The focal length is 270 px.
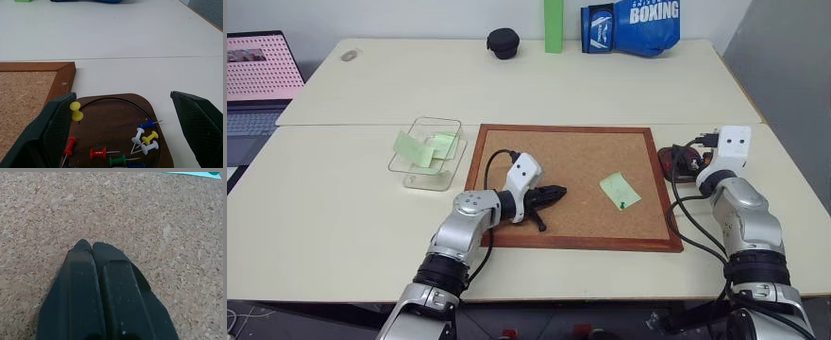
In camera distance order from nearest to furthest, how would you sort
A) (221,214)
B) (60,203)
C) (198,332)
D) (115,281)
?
(115,281)
(198,332)
(60,203)
(221,214)

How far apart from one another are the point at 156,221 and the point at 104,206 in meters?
0.026

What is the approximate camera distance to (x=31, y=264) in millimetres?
98

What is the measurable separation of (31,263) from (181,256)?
63mm

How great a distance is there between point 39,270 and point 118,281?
37mm

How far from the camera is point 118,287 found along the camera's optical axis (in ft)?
0.236

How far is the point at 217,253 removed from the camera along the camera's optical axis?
12.6 cm

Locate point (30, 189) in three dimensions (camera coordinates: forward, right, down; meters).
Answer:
(0.123, -0.039, -0.032)

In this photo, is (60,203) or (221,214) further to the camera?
(221,214)

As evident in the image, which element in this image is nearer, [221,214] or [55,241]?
[55,241]

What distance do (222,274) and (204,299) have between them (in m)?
0.018

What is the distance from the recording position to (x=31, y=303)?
8.9 centimetres

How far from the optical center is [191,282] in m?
0.113

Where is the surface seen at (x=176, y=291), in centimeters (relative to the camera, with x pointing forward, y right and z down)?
(10.8, 2.4, 1.3)

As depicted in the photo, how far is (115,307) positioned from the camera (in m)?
0.065

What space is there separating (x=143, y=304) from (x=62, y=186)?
83 mm

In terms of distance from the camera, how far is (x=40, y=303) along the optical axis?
90mm

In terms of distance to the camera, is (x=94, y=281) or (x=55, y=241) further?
(x=55, y=241)

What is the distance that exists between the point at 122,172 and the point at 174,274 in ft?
0.223

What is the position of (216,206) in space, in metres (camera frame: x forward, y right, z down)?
(0.149, 0.055, -0.027)

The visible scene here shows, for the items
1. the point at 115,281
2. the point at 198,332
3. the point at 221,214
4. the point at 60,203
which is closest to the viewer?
the point at 115,281

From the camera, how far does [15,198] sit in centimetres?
11.6

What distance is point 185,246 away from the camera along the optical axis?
0.124m
